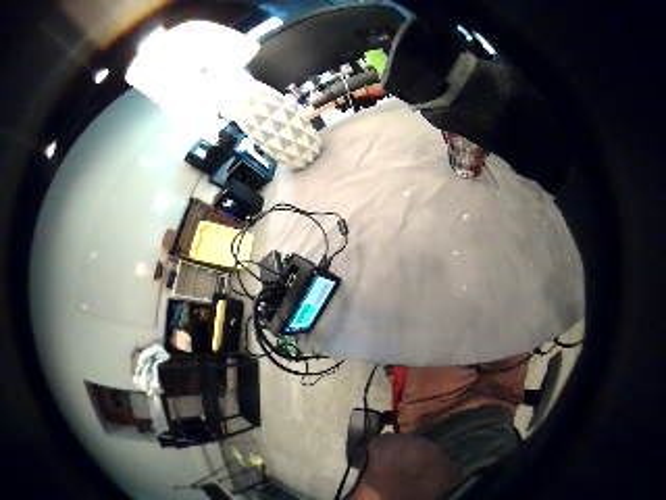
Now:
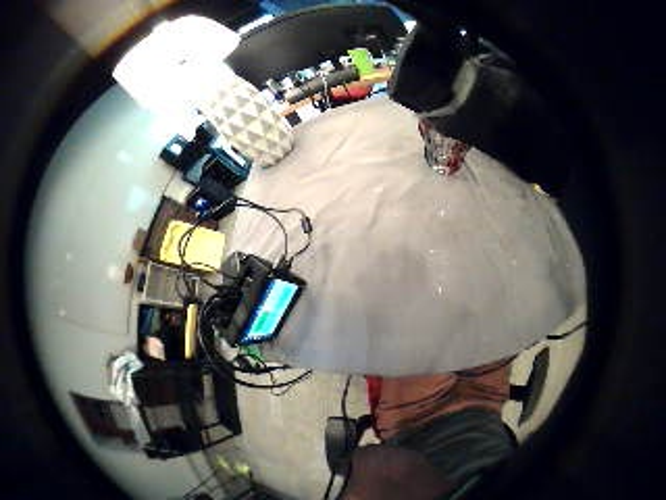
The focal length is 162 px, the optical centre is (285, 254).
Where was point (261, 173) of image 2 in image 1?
[292, 177]
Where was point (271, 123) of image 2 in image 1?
[300, 129]
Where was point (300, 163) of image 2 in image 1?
[331, 167]
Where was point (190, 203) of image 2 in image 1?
[218, 204]
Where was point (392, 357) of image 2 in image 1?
[418, 348]
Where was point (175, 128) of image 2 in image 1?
[199, 132]
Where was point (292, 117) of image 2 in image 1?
[317, 121]
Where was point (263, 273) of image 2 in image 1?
[308, 271]
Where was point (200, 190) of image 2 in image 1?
[227, 192]
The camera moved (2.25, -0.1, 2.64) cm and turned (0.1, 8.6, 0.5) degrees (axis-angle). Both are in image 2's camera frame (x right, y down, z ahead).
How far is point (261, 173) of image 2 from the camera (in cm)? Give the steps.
Match in image 1: (292, 177)
Lens distortion: small
With the camera's turn undone = (292, 177) rotated by (-0.1, -8.6, -0.5) degrees = (267, 177)
Disparity in x = 267 − 261 = 6 px, too small to triangulate
Depth ≈ 49.3 cm
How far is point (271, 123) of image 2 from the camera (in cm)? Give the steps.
Match in image 1: (300, 129)
Lens distortion: too large to triangulate
Depth ≈ 37.2 cm
